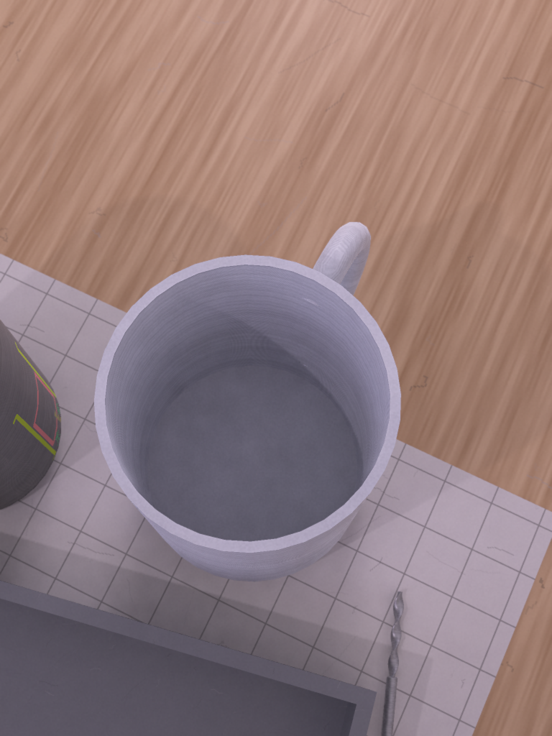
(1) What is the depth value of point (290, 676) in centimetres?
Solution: 33.0 cm
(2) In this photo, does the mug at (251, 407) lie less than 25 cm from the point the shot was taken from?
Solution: no
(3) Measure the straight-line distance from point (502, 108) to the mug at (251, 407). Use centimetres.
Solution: 17.0 cm
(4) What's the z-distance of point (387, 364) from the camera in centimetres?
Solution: 28.2 cm
